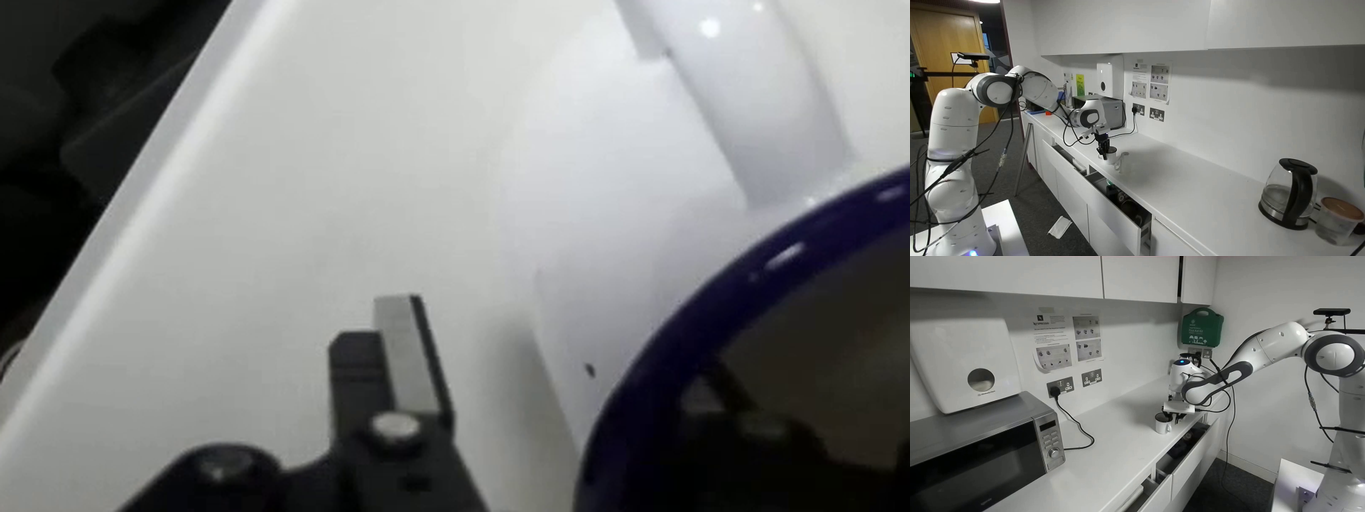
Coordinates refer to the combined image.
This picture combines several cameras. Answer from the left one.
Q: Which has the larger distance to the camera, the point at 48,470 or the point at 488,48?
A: The point at 48,470
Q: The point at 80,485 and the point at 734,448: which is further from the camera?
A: The point at 80,485
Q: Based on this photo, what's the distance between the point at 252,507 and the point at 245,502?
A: Roughly 1 millimeter
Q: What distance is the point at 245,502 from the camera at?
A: Roughly 119 millimeters
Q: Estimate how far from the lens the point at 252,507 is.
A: Roughly 118 millimeters
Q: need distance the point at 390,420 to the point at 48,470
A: Roughly 129 millimeters
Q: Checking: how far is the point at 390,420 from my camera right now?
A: Roughly 138 millimeters
